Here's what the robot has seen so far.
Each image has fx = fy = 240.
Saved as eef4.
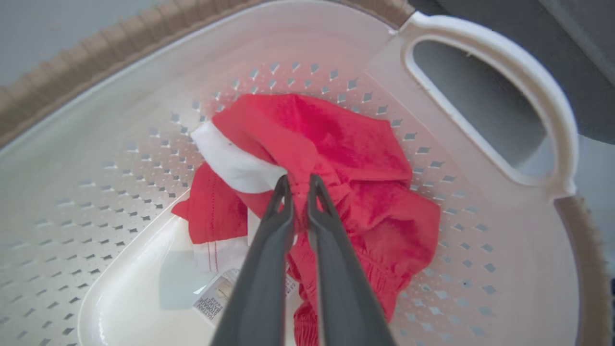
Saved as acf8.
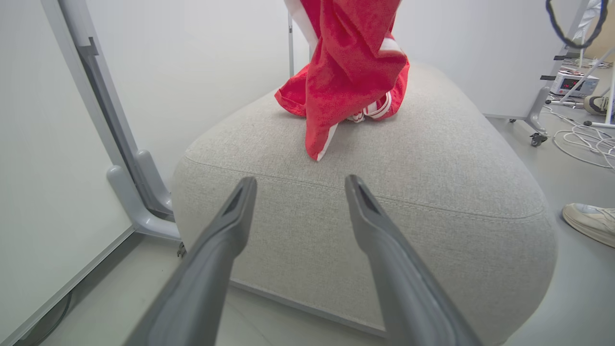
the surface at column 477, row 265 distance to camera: 0.243 meters
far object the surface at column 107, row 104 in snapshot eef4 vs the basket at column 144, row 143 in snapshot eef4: the basket at column 144, row 143 in snapshot eef4
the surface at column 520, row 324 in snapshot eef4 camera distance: 0.115 meters
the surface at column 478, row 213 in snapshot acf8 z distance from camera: 0.247 meters
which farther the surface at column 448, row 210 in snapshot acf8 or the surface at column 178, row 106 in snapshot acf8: the surface at column 178, row 106 in snapshot acf8
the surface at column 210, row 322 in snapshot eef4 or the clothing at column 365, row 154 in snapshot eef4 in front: the clothing at column 365, row 154 in snapshot eef4
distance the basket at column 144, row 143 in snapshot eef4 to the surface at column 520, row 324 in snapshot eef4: 0.225 meters
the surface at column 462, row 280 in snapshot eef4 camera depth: 0.152 meters
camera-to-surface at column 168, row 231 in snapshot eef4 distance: 0.198 meters
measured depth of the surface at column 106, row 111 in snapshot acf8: 0.497 meters
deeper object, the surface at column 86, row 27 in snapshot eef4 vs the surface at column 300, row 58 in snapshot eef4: the surface at column 86, row 27 in snapshot eef4
